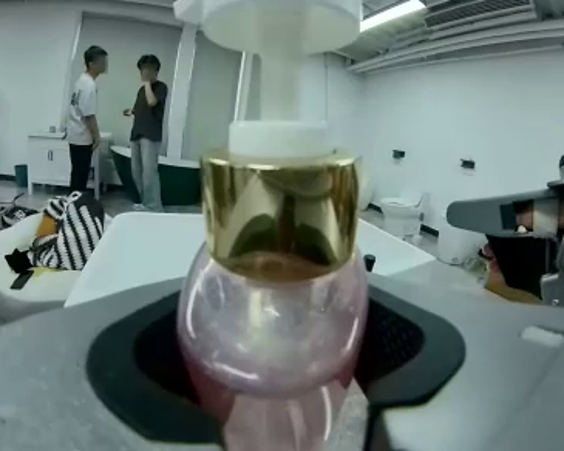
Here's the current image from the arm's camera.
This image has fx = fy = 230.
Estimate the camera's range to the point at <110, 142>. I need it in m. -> about 2.72 metres
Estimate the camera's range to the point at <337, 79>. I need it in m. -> about 3.71 metres
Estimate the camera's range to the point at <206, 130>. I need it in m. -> about 3.35 metres
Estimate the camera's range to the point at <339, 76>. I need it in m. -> about 3.70 metres
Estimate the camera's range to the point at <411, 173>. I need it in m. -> about 3.32 metres
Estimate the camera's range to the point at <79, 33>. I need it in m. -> about 1.91 metres
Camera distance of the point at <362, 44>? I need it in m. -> about 3.16 metres
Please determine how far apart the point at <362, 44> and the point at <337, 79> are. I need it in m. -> about 0.80 metres
